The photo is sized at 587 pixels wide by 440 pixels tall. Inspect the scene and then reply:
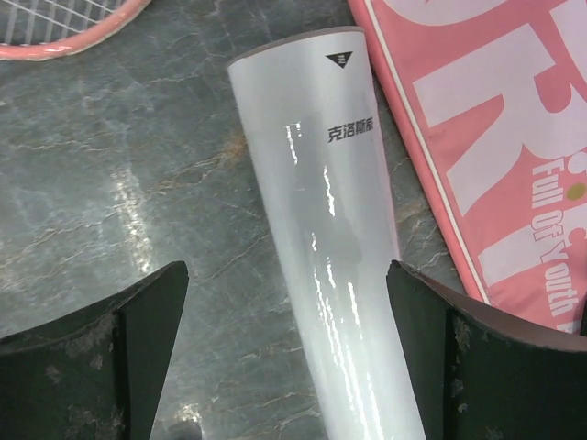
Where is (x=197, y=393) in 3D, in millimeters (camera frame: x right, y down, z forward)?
(-66, 122, 251)

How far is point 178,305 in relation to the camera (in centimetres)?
14.1

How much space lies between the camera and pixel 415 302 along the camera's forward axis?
0.118 metres

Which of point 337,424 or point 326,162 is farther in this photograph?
point 337,424

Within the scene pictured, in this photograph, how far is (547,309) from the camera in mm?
244

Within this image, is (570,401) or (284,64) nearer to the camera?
(570,401)

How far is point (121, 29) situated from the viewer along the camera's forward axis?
190 mm

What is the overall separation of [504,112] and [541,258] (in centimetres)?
10.2

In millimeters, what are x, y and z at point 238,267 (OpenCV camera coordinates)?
(-34, 30, 230)

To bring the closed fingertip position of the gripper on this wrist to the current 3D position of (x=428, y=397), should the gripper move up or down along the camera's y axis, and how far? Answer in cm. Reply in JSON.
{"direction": "down", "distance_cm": 3.3}

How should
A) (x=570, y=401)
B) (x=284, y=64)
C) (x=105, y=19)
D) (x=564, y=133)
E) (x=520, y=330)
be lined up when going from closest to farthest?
(x=570, y=401)
(x=520, y=330)
(x=284, y=64)
(x=105, y=19)
(x=564, y=133)

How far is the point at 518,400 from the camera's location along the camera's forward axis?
6.6 cm

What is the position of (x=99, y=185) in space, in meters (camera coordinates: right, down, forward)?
(-0.113, -0.021, 0.210)

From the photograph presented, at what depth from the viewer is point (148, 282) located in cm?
11.8

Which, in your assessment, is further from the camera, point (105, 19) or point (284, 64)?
point (105, 19)

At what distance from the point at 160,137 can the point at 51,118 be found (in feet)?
0.197

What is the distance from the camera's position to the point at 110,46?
191 millimetres

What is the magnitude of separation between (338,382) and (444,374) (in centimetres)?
10.8

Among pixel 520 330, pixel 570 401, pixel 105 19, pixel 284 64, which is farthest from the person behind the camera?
pixel 105 19

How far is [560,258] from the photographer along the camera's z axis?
233 mm

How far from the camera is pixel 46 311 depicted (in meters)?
0.227

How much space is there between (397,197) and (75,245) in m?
0.201

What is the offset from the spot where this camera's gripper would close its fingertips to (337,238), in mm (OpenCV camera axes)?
(23, -12, 17)

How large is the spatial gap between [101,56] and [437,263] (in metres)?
0.238

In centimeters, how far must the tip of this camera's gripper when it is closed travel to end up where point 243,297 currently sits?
9.6

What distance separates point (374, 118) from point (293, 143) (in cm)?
4.0

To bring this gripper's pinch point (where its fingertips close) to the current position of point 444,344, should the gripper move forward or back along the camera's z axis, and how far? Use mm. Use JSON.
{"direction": "back", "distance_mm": 52}
